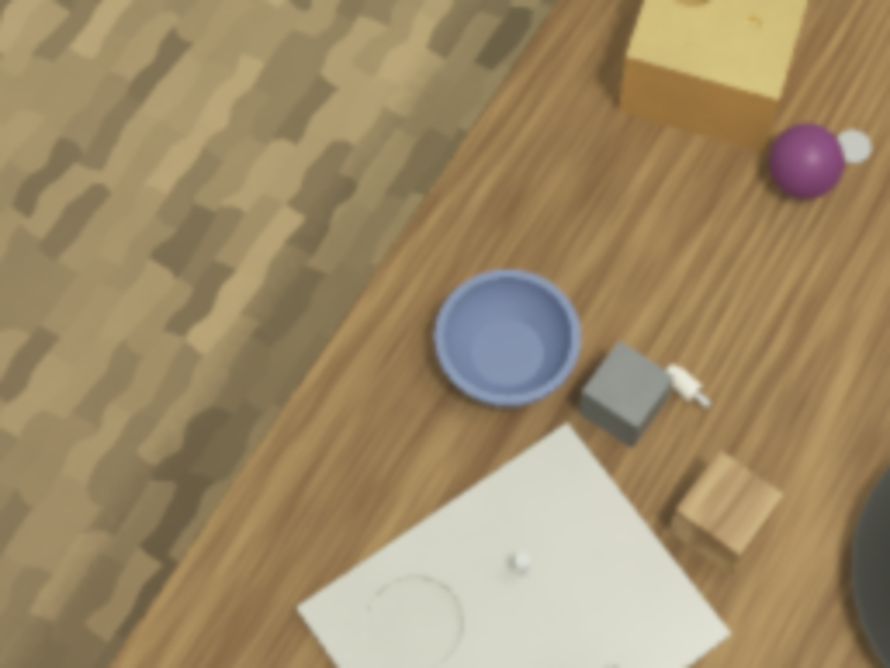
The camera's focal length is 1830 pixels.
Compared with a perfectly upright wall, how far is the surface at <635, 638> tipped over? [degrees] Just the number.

90

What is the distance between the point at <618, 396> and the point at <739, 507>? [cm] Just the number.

9.1

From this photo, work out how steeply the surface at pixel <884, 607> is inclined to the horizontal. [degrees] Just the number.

27

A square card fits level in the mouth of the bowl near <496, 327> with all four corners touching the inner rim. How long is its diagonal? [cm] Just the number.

7.2

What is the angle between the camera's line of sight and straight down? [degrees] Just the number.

22

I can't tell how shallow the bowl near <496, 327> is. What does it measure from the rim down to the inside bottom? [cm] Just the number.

2.5

